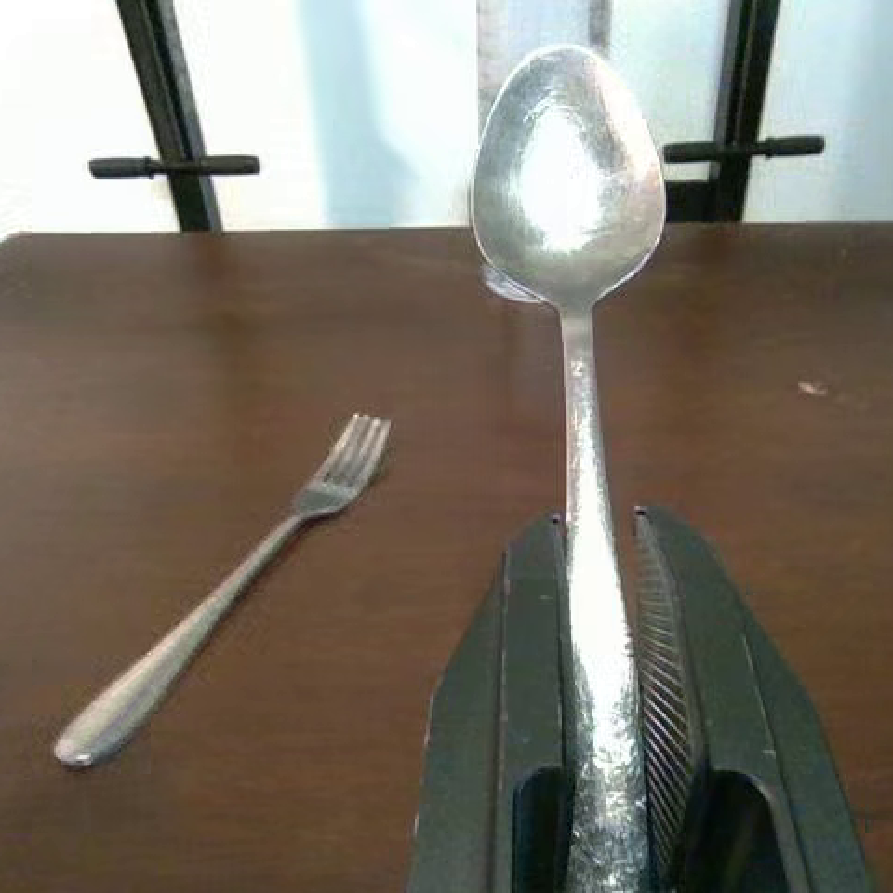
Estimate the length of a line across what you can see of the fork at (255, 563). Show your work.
Physical size ≈ 17.7 cm
Endpoints: (70, 765), (388, 421)
Size in pixels = √((388 − 70)² + (765 − 421)²) = 468 px
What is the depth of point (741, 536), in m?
0.271
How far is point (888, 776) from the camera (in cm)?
19.3
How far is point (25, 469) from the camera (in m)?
0.319
